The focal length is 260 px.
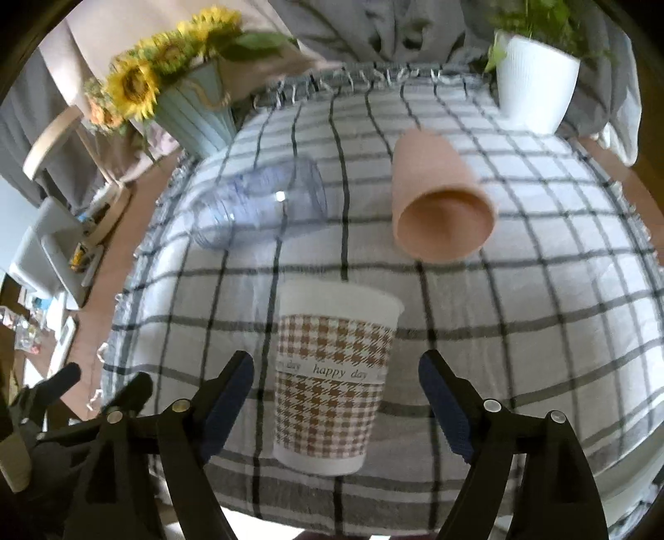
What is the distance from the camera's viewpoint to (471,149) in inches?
9.62

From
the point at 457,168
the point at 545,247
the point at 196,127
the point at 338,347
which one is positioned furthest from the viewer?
the point at 196,127

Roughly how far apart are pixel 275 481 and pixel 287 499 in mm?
17

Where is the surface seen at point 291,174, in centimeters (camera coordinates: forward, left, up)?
(17.6, 3.3, 8.3)

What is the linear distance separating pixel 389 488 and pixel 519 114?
18.98 inches

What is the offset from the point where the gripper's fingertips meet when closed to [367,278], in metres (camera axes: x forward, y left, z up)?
(0.066, -0.024, 0.042)

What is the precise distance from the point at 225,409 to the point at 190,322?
6.68 inches

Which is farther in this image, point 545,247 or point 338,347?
point 545,247

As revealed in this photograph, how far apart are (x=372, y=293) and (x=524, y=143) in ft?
1.096

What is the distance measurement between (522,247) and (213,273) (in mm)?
291

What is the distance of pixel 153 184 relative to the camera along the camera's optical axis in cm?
41.3

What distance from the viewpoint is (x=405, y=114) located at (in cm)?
30.7

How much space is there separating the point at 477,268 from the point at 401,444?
140mm

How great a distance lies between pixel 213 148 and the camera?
1.204ft

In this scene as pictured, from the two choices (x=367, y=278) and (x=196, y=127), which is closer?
(x=367, y=278)

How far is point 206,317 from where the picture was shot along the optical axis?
21.2cm

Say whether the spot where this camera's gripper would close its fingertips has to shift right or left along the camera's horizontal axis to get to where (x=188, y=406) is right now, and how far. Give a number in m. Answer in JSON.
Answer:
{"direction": "left", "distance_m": 0.049}

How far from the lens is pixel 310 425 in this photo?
105 millimetres

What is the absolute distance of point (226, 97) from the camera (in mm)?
309

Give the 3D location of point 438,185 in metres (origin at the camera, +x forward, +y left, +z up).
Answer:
(0.131, -0.060, 0.058)

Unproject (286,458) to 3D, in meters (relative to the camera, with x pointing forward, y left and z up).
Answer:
(0.106, 0.024, -0.087)

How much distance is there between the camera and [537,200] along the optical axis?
0.193 m

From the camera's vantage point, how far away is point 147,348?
211mm

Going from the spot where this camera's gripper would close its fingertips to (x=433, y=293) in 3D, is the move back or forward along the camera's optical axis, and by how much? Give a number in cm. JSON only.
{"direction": "forward", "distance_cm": 4.9}

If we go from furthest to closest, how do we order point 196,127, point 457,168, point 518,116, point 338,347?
1. point 196,127
2. point 518,116
3. point 457,168
4. point 338,347

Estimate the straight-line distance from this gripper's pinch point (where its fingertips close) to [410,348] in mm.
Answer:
60

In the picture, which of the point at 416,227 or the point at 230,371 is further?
the point at 416,227
